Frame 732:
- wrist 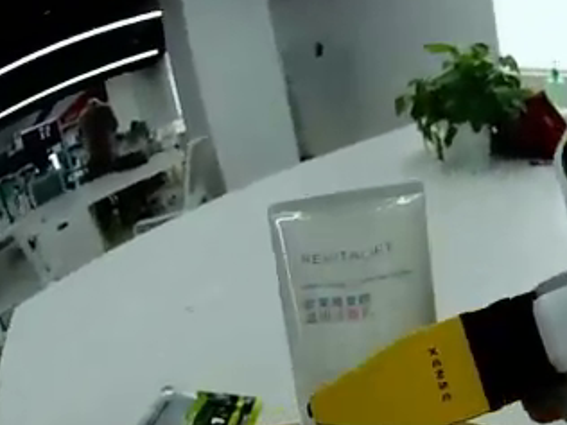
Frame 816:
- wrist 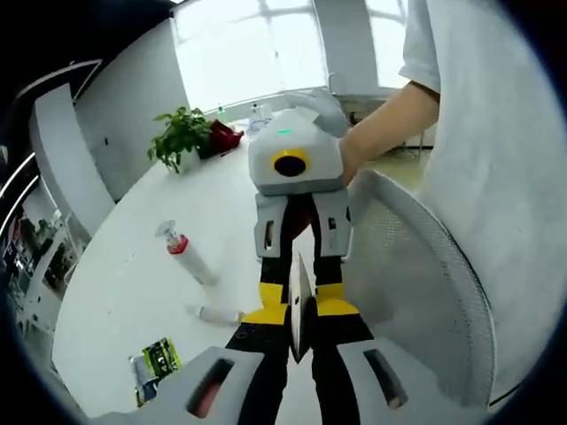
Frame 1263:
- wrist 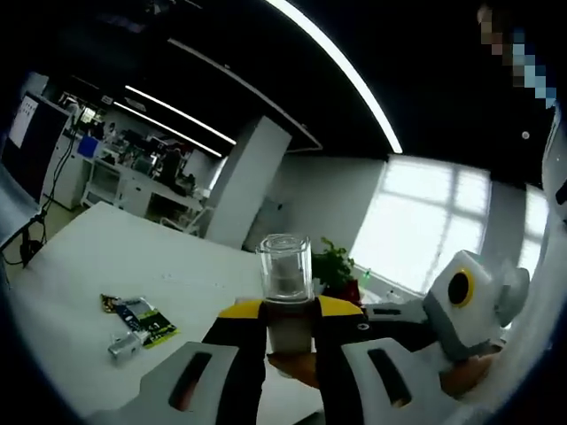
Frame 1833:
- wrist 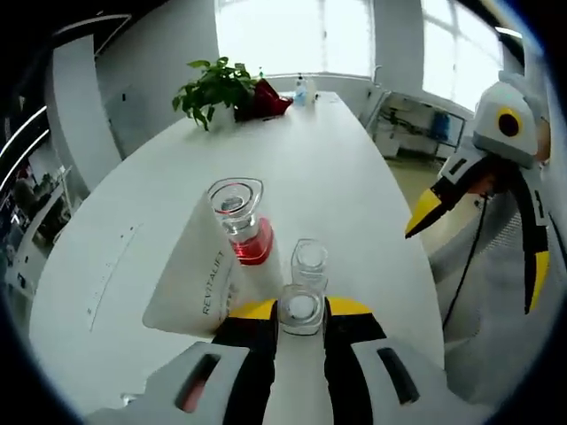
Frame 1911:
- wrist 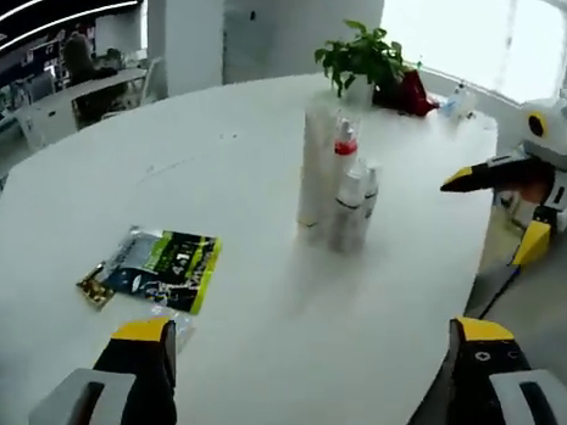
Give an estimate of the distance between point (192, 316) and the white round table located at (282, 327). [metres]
0.10 metres
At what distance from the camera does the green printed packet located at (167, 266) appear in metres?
0.31 metres
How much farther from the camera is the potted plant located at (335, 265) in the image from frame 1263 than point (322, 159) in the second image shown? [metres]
0.90 metres
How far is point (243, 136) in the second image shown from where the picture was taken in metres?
1.15 metres
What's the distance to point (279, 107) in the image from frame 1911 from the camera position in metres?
0.83 metres
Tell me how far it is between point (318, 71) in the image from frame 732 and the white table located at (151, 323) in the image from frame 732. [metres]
3.44 metres
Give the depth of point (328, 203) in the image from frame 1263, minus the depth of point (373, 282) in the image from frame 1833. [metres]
2.90 metres
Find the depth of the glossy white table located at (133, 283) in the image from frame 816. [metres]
0.38 metres
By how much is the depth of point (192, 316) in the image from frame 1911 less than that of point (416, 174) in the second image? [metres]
1.59 metres
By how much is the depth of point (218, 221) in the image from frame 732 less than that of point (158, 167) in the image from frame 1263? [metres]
2.70 metres
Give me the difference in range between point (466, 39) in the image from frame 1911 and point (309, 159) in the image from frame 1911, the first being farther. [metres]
1.14 metres
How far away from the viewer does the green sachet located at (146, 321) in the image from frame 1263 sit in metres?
0.30 metres
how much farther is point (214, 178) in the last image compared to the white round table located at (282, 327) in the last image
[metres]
0.22 metres
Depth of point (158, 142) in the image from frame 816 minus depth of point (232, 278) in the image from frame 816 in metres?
0.38 metres
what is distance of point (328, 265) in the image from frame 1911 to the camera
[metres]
0.33 metres
